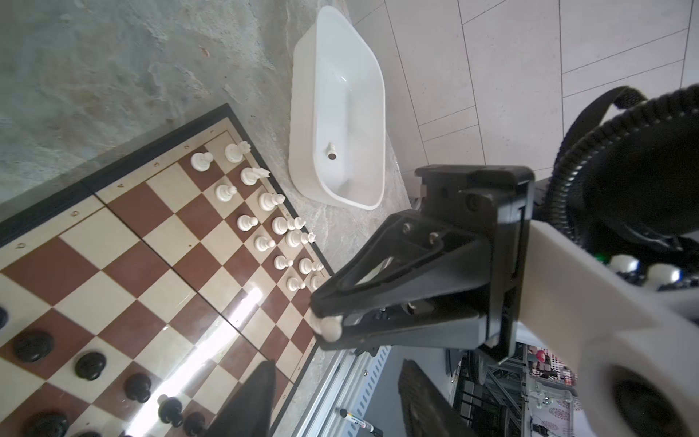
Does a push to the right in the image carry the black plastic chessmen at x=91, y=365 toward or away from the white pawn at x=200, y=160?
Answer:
toward
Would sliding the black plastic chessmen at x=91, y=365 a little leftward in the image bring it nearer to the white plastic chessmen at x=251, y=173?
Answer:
no
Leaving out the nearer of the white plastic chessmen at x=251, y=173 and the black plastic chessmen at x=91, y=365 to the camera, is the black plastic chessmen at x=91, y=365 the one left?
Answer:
no
